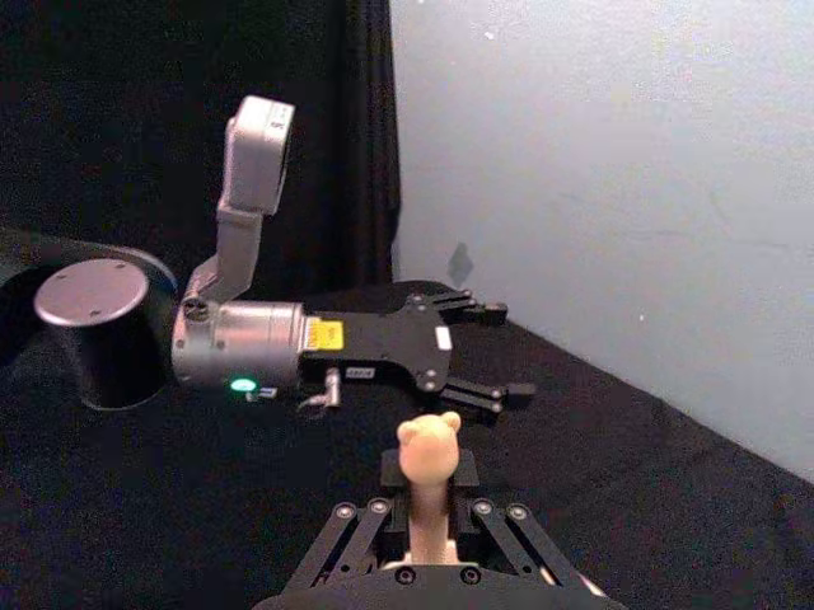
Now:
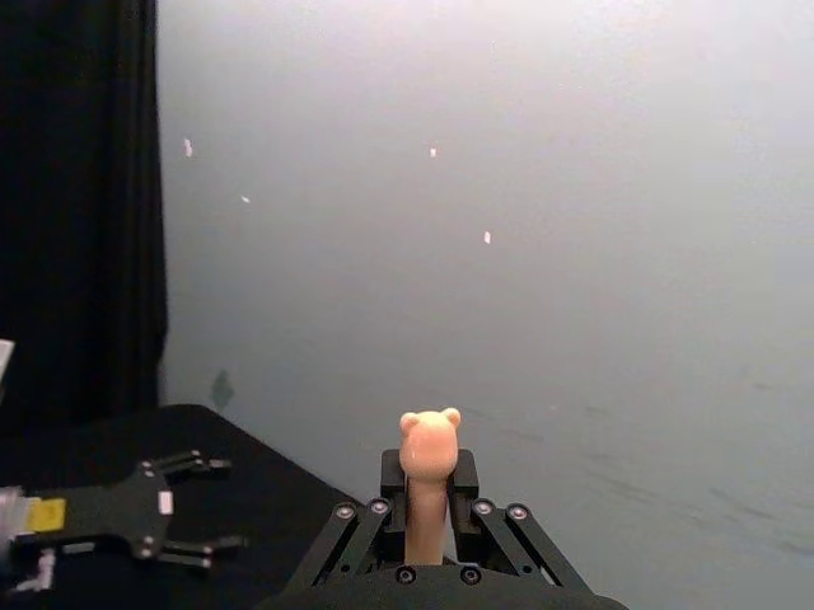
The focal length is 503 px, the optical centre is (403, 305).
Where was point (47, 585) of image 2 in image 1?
[335, 401]
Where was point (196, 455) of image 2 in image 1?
[468, 296]
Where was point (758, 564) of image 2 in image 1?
out of view
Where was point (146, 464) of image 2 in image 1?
[418, 299]
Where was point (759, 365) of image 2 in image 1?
out of view
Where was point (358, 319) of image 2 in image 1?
[644, 156]
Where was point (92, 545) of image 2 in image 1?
[372, 372]
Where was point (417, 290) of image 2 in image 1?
[753, 95]
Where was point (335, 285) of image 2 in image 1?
[611, 116]
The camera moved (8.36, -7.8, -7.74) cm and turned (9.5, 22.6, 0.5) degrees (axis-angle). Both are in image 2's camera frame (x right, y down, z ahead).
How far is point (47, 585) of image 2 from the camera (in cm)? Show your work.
Same point in image 1: (335, 401)
Lens distortion: small
Without the rotation = (335, 401) rotated by (-9.5, -22.6, -0.5) degrees = (100, 516)
Shift in y = 516 - 585 = -69 px
Pixels from centre = 516 - 305 = 211 px
Depth = (focal length * move down - pixels from centre * move ahead) / shift = (503 * (-7.8) - 211 * (-7.74)) / (-69) = (-3923.4 - (-1633.14)) / (-69) = -2290.26 / (-69) = 33.2 cm
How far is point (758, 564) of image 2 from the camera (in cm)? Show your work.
Same point in image 1: out of view, so can't triangulate
Estimated depth ~ 38.0 cm
